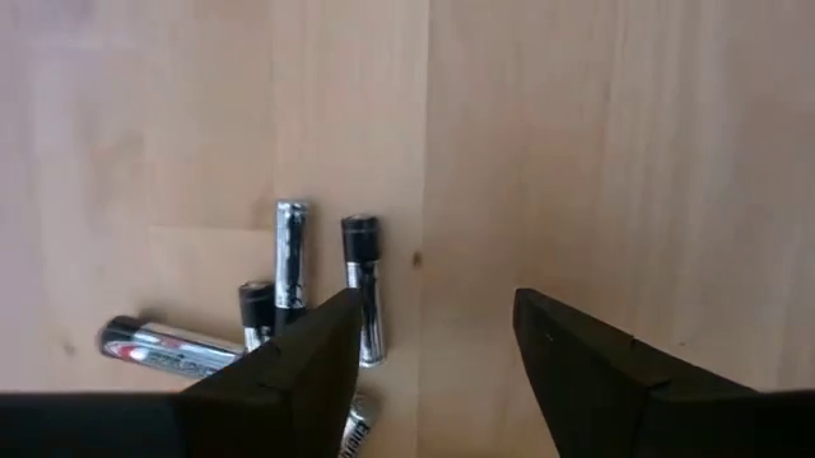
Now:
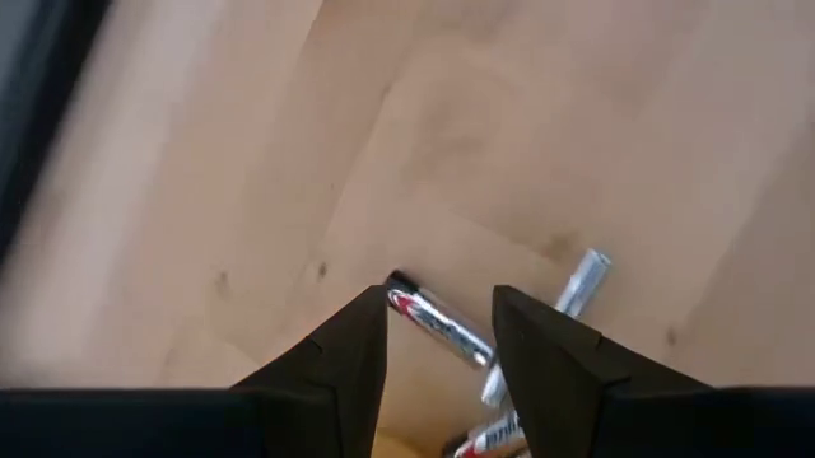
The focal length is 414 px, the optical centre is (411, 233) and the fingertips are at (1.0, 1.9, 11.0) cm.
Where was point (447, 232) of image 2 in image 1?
[153, 250]
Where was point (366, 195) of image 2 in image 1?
[65, 249]
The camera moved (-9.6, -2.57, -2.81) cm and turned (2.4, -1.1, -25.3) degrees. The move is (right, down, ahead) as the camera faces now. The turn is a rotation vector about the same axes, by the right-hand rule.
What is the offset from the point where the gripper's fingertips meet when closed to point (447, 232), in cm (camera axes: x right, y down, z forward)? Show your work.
Match in image 1: (153, 250)
Lens distortion: small
With the camera's turn undone = (153, 250) rotated by (-2.4, 1.1, 25.3) degrees = (178, 158)
Shift in x = 178 − 447 = -269 px
Pixels from centre = 178 − 411 = -233 px
Depth = (focal length × move right − pixels from centre × move ahead) / shift = (414 × (-9.6) − (-233) × (-2.81)) / (-269) = (-3974.4 − 654.73) / (-269) = -4629.13 / (-269) = 17.2 cm
Right of the camera = (x − centre x) × depth / focal length = (447 − 411) × 17.2 / 414 = 1.5 cm
Down from the camera = (y − centre y) × depth / focal length = (232 − 233) × 17.2 / 414 = 0.0 cm
Offset = (right, down, depth) − fingertips = (1.5, 0.0, 17.2) − (1.0, 1.9, 11.0) = (0.5, -1.9, 6.2) cm
Would the fingertips close on that exact spot? no
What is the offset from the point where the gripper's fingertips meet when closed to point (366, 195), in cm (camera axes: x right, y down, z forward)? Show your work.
Match in image 1: (65, 249)
Lens distortion: small
With the camera's turn undone = (65, 249) rotated by (-2.4, 1.1, 25.3) degrees = (102, 121)
Shift in x = 102 − 366 = -264 px
Pixels from centre = 102 − 411 = -309 px
Depth = (focal length × move right − pixels from centre × move ahead) / shift = (414 × (-9.6) − (-309) × (-2.81)) / (-264) = (-3974.4 − 868.29) / (-264) = -4842.69 / (-264) = 18.3 cm
Right of the camera = (x − centre x) × depth / focal length = (366 − 411) × 18.3 / 414 = -2.0 cm
Down from the camera = (y − centre y) × depth / focal length = (195 − 233) × 18.3 / 414 = -1.7 cm
Offset = (right, down, depth) − fingertips = (-2.0, -1.7, 18.3) − (1.0, 1.9, 11.0) = (-3.0, -3.6, 7.3) cm
Would the fingertips close on that exact spot? no
